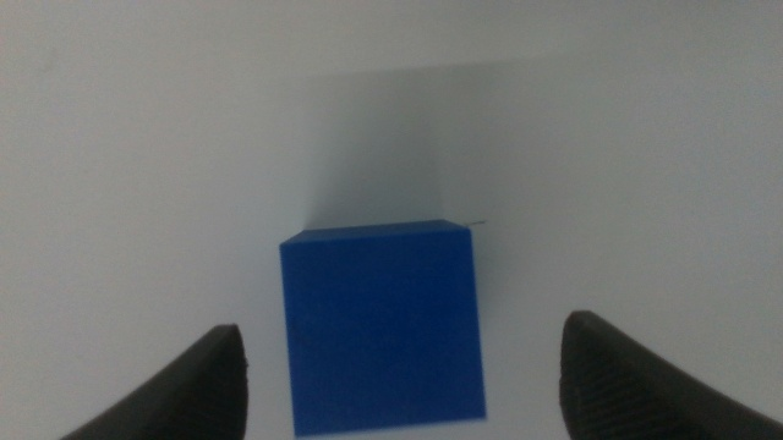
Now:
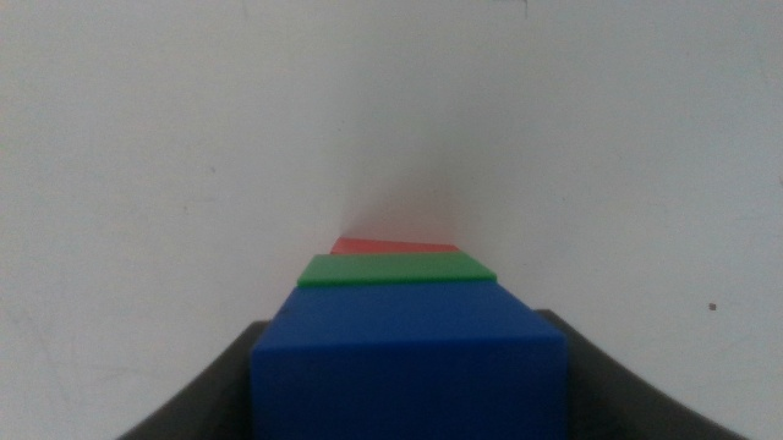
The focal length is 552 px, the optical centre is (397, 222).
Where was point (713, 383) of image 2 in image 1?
out of view
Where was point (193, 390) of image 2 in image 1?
on the gripper
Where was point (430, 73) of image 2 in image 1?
out of view
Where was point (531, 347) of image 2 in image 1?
on the gripper
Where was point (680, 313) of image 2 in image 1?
out of view
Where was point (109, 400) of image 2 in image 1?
out of view
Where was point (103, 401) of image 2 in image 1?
out of view
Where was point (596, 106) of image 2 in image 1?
out of view
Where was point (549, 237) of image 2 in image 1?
out of view
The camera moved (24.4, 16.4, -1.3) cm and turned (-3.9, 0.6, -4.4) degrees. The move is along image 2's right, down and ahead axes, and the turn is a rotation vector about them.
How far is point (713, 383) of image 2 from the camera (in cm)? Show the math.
In image 1: out of view, so can't triangulate
Depth by eye ~ 24.0 cm
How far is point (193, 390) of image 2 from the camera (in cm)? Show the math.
In image 1: it moves with the camera, so can't triangulate
Depth by eye ~ 8.8 cm
